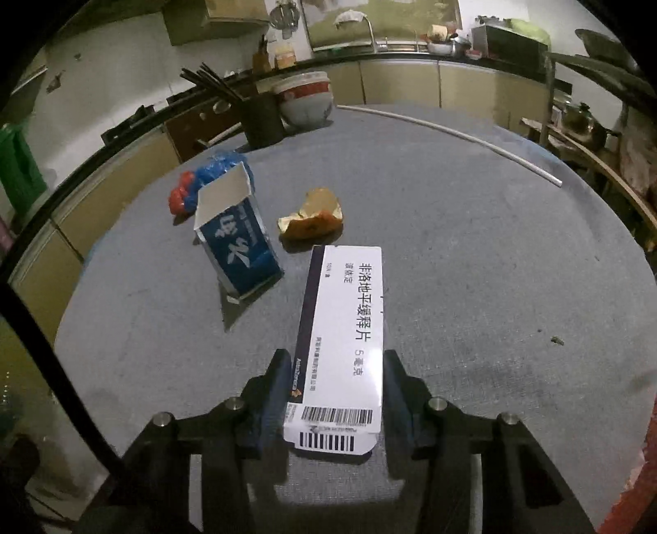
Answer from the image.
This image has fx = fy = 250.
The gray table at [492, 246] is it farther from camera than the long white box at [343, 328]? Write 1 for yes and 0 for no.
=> 1
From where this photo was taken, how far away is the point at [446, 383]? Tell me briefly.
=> The camera is separated from the point at [446, 383] by 0.11m.
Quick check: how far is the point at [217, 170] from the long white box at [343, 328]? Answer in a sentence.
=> The 3D distance between the point at [217, 170] and the long white box at [343, 328] comes to 0.19m.
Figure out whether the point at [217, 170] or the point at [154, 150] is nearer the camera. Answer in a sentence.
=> The point at [154, 150] and the point at [217, 170] differ in depth, and the closer of them is the point at [217, 170].
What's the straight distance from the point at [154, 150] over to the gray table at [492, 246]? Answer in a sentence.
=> The segment joining the point at [154, 150] and the gray table at [492, 246] has a length of 0.78m.
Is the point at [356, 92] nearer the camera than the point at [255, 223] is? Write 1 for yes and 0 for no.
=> 0
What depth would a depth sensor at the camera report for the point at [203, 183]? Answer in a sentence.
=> By my estimate, the point at [203, 183] is 0.20m from the camera.
